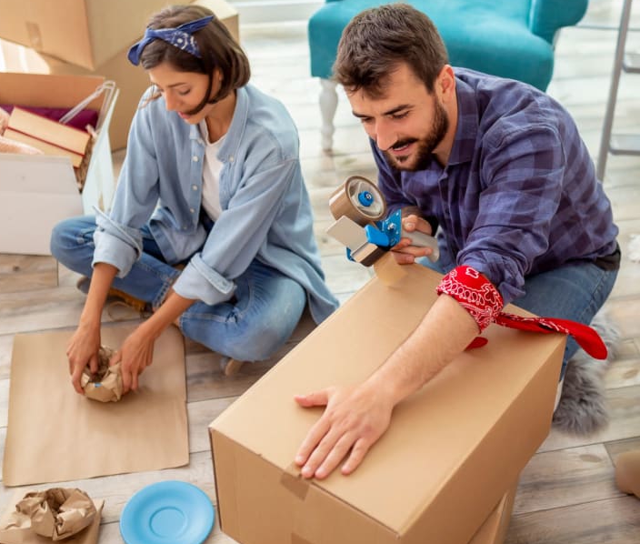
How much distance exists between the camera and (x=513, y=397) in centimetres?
128

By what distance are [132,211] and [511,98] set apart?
0.86 metres

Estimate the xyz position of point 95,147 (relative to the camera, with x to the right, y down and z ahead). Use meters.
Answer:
(-0.56, -0.31, 2.27)

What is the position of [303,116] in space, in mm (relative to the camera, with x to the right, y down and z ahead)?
(-54, -502, 2965)

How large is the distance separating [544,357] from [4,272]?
1509 mm

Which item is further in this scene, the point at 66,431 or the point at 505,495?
the point at 66,431

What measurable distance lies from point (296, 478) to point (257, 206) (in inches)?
31.2

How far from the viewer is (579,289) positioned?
5.95 feet

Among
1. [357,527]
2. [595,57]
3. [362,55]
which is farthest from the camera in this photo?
[595,57]

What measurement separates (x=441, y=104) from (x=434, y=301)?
331 millimetres

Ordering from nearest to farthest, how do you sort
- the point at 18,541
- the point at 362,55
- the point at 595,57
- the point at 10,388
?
the point at 362,55 → the point at 18,541 → the point at 10,388 → the point at 595,57

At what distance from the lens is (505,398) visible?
4.20 ft

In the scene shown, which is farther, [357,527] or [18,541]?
[18,541]

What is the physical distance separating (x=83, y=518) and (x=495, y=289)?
89cm

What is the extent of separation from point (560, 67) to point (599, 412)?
63.9 inches

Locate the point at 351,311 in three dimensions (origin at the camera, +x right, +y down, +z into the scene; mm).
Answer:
(48, 61, 1430)

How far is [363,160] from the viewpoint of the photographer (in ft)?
9.13

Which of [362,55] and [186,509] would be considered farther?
[186,509]

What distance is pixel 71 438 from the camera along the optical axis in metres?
1.92

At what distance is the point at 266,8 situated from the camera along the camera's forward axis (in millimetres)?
3435

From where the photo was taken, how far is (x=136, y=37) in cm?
254

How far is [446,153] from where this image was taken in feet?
5.32

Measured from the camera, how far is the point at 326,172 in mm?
2733
